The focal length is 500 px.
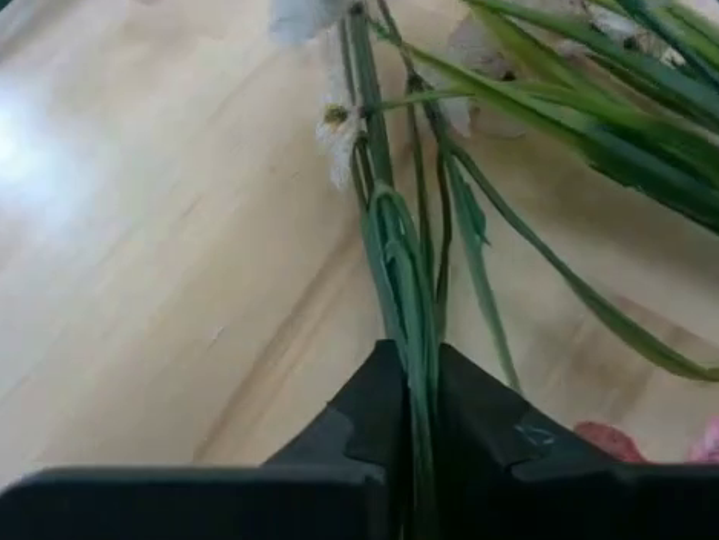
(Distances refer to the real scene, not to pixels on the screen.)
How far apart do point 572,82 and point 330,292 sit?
93mm

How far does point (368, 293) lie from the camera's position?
0.430 feet

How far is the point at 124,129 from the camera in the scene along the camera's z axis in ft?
0.506

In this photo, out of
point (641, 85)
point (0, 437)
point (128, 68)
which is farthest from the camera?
point (128, 68)

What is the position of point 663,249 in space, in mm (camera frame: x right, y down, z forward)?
(83, -6, 133)

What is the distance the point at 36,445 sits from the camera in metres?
0.118

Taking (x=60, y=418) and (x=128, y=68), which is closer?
(x=60, y=418)

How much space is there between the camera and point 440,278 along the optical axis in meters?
0.131

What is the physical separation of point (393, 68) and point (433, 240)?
0.061 metres

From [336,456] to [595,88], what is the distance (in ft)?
0.435

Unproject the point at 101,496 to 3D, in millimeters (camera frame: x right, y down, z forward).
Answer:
(-18, 16, 35)

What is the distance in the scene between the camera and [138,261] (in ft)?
0.448

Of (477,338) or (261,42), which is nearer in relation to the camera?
(477,338)

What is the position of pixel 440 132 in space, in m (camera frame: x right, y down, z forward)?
(0.024, -0.041, 0.149)

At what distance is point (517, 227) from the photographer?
137mm

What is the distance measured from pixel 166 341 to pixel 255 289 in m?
0.026

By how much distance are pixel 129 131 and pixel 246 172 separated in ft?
0.133

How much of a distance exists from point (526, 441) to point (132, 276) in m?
0.111

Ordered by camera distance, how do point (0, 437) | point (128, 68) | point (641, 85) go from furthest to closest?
point (128, 68), point (641, 85), point (0, 437)

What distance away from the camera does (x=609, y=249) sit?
134mm

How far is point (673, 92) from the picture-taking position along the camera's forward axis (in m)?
0.135

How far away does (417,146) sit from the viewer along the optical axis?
0.147m
